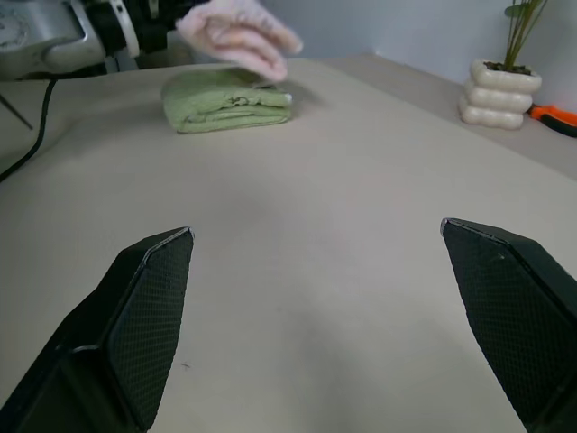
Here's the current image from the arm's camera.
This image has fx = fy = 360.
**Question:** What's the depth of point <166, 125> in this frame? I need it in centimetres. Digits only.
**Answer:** 46.8

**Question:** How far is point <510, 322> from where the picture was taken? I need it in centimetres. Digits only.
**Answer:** 7.1

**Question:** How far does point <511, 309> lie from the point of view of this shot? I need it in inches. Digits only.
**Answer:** 2.8

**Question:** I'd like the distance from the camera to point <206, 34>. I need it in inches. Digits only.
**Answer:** 15.3

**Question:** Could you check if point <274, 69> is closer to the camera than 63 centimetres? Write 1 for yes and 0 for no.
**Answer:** 1

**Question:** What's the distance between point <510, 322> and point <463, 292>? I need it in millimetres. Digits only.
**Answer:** 20

